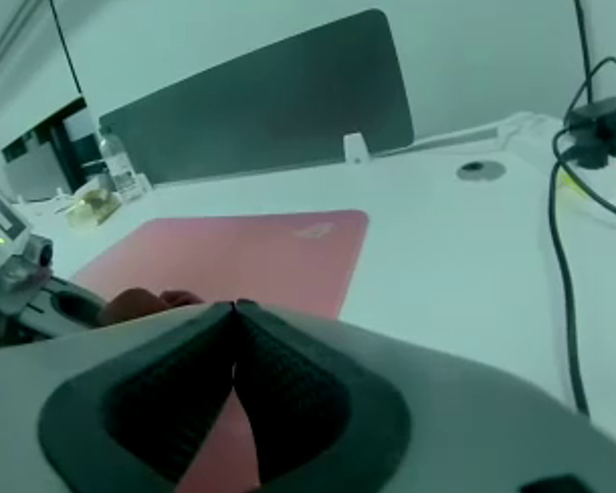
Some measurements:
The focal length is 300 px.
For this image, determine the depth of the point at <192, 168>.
around 69 centimeters

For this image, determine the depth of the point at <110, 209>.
around 69 centimeters

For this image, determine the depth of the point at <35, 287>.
around 18 centimeters

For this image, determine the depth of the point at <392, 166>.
around 50 centimeters

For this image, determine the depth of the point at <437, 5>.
around 54 centimeters

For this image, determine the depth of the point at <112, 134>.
around 65 centimeters

